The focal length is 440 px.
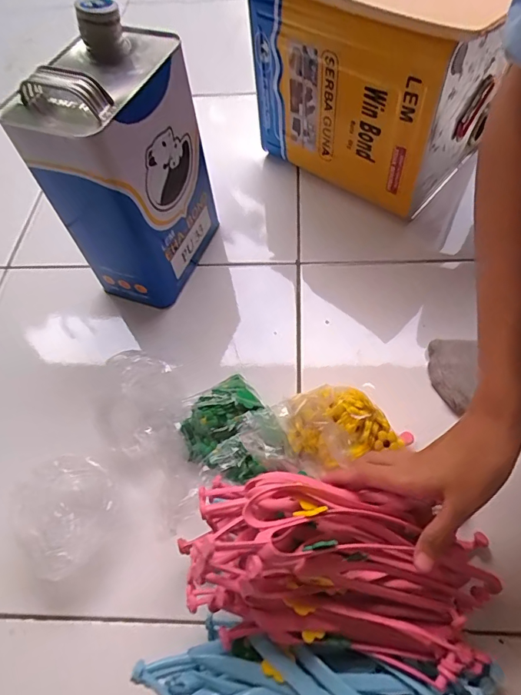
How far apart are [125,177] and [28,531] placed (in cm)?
32.7

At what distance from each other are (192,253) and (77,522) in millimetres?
319

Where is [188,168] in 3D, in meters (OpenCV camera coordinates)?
(-0.079, -0.197, 0.478)

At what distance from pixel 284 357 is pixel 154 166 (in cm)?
52.6

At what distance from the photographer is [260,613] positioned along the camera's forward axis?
12.13 inches

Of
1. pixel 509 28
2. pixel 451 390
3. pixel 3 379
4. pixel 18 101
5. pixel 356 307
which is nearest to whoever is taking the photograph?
pixel 509 28

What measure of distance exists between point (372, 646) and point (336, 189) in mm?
554

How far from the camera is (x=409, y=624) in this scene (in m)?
0.31

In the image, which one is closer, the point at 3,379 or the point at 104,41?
the point at 104,41

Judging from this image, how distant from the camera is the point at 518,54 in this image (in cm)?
24.7

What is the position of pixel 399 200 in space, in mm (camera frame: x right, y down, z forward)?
(177, -188, 547)

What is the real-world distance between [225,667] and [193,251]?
1.376 feet

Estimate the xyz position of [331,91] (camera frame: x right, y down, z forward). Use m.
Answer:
(0.084, -0.301, 0.502)

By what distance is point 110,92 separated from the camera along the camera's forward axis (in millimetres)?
377

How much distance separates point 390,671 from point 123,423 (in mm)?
301

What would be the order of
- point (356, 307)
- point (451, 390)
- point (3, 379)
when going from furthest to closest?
point (356, 307)
point (3, 379)
point (451, 390)

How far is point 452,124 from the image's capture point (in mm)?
502

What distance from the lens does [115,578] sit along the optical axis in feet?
1.32

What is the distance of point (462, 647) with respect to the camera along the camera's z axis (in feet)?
1.05

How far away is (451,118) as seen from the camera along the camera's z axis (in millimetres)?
489

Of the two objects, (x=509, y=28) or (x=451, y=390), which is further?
(x=451, y=390)

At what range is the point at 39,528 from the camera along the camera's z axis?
0.40 metres

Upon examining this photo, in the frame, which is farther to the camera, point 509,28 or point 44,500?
point 44,500
